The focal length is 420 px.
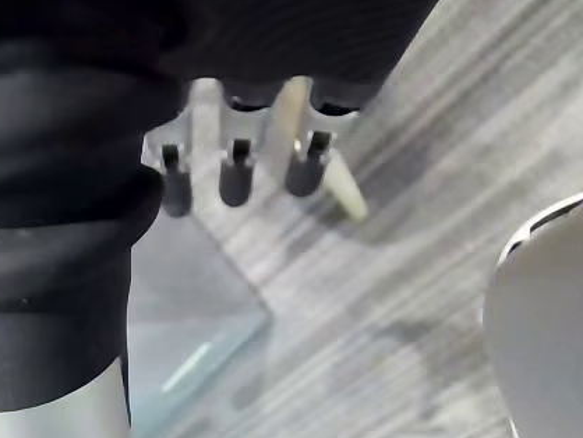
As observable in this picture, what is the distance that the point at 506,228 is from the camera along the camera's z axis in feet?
1.876

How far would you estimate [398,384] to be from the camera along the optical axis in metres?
0.607

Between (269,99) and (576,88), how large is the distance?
0.540 meters

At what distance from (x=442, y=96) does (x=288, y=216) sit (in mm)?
271

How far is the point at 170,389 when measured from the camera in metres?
0.572

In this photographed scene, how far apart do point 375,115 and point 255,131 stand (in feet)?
1.655

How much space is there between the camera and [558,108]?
55.9 centimetres

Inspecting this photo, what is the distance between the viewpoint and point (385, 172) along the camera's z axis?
63.0 centimetres

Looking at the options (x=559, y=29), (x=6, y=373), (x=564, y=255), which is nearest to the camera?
(x=6, y=373)

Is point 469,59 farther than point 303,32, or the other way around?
point 469,59

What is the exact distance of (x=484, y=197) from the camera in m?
0.584

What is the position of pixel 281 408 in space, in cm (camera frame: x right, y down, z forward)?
(-1.8, 30.7, 66.7)

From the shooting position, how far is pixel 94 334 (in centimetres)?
6.5

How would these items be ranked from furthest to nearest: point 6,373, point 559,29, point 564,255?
point 559,29 > point 564,255 > point 6,373

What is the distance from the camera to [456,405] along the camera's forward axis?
0.578m

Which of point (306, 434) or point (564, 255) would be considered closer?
point (564, 255)

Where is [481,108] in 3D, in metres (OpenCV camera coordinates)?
(0.241, -0.141, 0.590)

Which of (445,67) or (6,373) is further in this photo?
(445,67)

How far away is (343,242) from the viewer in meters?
0.646

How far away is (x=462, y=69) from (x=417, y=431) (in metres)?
0.494

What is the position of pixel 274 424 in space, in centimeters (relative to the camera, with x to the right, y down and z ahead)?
(-2.9, 33.7, 66.9)

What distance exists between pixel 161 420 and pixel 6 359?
774mm

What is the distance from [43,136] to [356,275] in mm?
614
